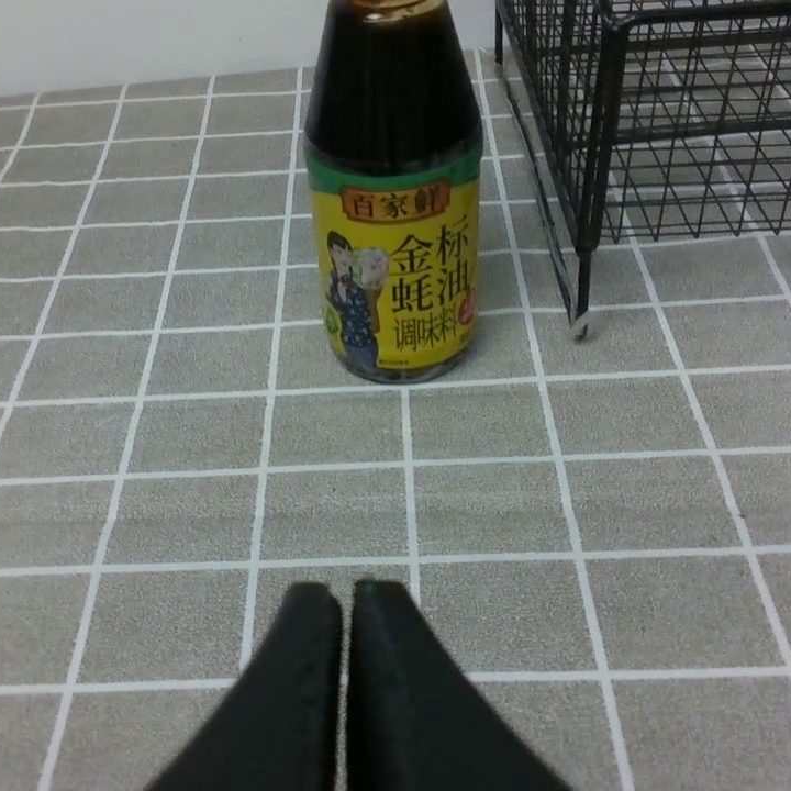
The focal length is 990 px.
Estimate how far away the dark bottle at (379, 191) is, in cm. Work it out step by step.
Actual span: about 5.5 cm
Edges: (311, 191), (479, 191)
Span in the image = 479 - 311 = 168 px
Depth = focal length * actual span / span in the image = 990 * 5.5 / 168 = 32.4 cm
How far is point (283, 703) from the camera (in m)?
0.086
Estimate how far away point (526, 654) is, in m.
0.276
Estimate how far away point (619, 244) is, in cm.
42.1
